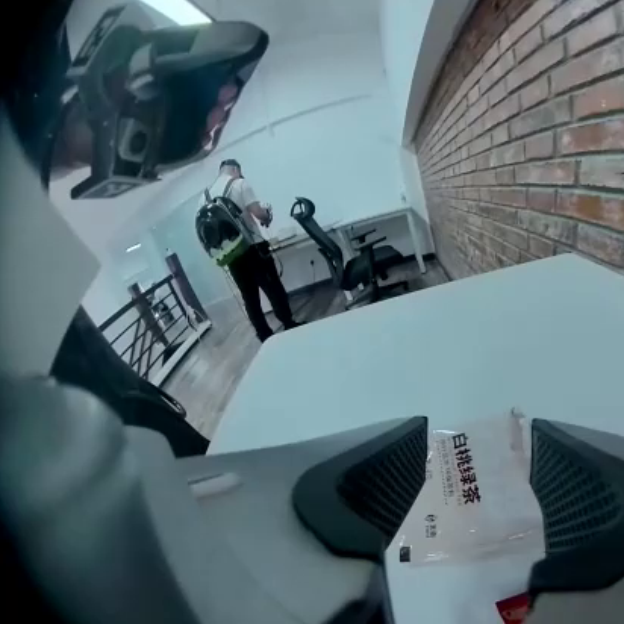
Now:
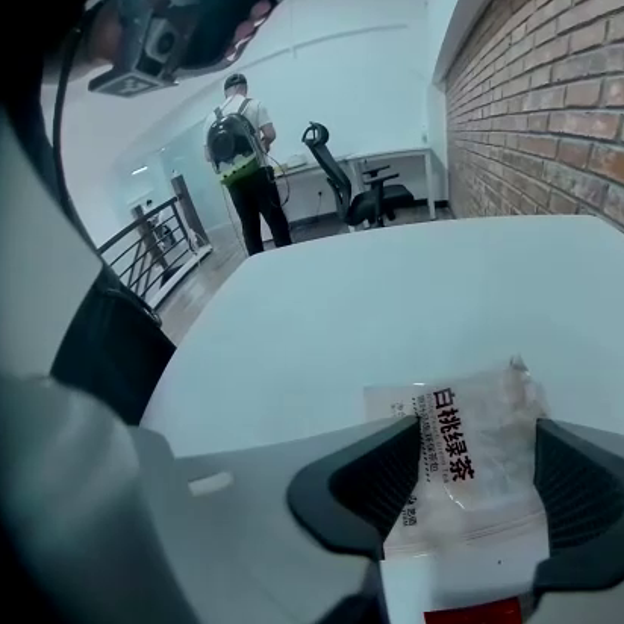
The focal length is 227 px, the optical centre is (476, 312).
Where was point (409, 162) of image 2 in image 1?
[393, 223]
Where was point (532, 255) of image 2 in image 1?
[522, 304]
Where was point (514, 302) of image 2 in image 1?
[515, 349]
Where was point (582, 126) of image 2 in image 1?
[544, 176]
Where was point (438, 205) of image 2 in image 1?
[426, 258]
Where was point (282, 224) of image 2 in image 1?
[281, 295]
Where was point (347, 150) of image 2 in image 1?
[333, 219]
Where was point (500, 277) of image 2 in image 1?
[500, 330]
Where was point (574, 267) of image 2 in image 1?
[560, 308]
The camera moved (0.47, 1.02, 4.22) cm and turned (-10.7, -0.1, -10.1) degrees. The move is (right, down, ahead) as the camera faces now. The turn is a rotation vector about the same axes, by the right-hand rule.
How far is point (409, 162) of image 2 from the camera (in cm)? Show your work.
Match in image 1: (393, 223)
Lens distortion: too large to triangulate
Estimated depth ≈ 215.9 cm
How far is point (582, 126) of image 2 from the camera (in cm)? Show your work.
Match in image 1: (544, 176)
Lens distortion: too large to triangulate
Estimated depth ≈ 33.6 cm
